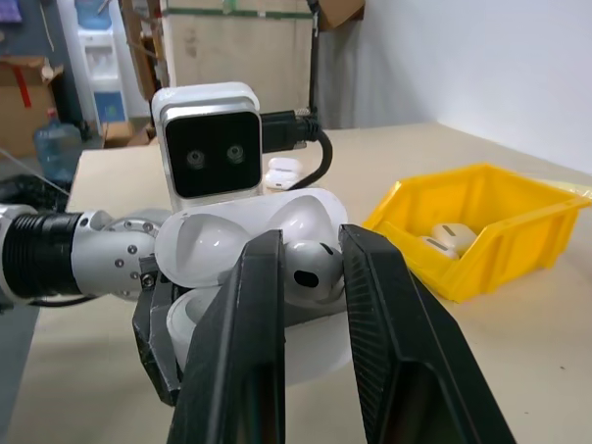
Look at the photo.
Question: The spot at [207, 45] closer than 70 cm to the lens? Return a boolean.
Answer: False

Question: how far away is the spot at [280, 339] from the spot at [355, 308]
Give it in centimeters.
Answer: 2.1 cm.

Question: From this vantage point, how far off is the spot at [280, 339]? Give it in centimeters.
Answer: 6.1 cm.

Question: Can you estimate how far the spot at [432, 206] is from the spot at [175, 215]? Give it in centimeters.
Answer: 34.9 cm.

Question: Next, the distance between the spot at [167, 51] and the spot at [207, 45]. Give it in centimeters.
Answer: 9.9 cm.

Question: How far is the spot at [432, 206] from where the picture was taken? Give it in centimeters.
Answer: 41.8 cm.

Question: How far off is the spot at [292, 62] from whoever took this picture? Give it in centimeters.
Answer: 108.5 cm.

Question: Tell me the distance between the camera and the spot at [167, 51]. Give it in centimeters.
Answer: 94.8 cm.

